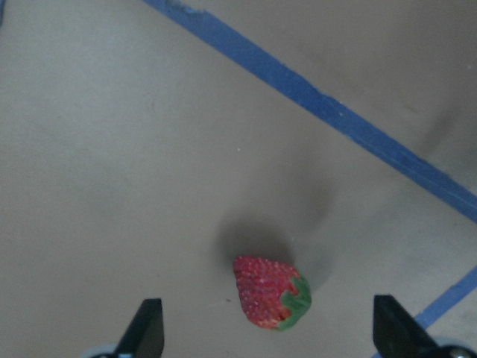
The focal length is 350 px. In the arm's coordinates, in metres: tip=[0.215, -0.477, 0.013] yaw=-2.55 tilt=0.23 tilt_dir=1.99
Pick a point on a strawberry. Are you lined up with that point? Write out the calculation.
Strawberry: pixel (273, 291)
Going straight down, the gripper lands at: (265, 304)
Offset right in the picture ≈ 0.003 m
Offset up in the picture ≈ 0.012 m
Picture right, in the arm's axes = (cos(yaw), sin(yaw)) = (cos(-2.55), sin(-2.55)) = (-0.830, -0.558)
Picture up, in the arm's axes = (-sin(yaw), cos(yaw)) = (0.558, -0.830)
Move = offset right * picture right + offset up * picture up = 0.003 * (-0.830, -0.558) + 0.012 * (0.558, -0.830) = (0.004, -0.012) m
Goal = tip + move = (0.215, -0.477) + (0.004, -0.012) = (0.219, -0.489) m
Length of the move = sqrt(0.004^2 + (-0.012)^2) = 0.013 m
Lined up (within 0.02 m)? 0.013 < 0.02, so yes
